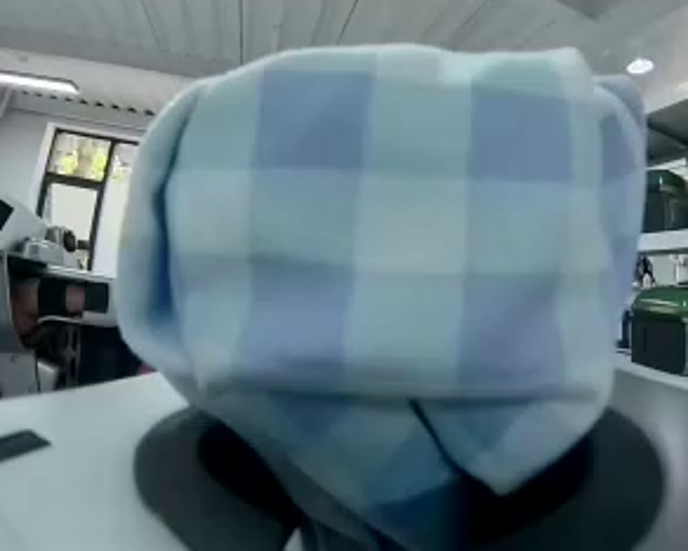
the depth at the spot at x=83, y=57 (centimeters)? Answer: 237.8
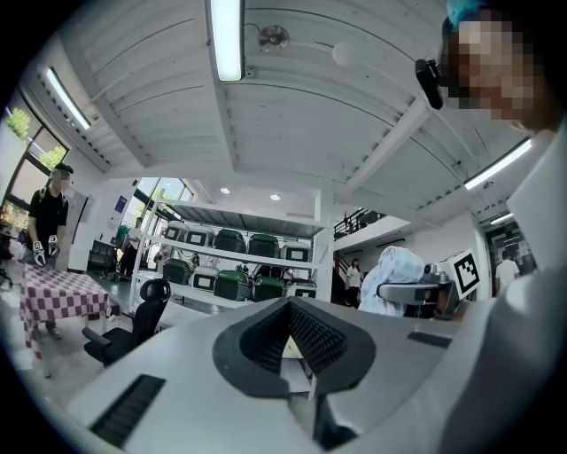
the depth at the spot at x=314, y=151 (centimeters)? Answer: 162.7
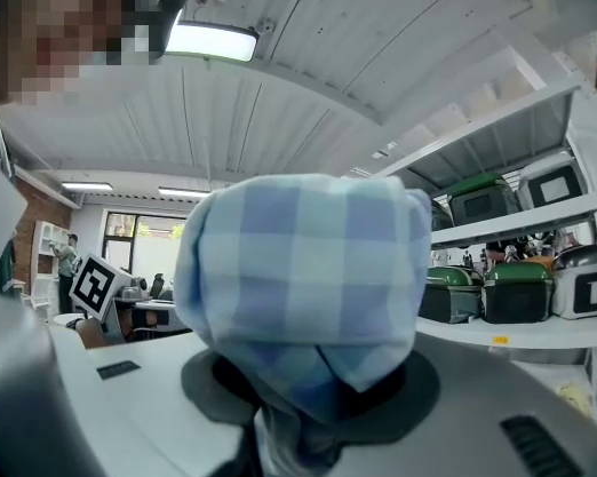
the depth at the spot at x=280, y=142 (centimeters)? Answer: 205.1
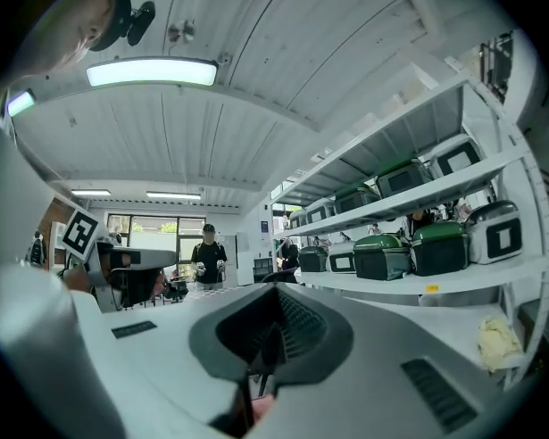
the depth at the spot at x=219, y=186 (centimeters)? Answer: 273.8
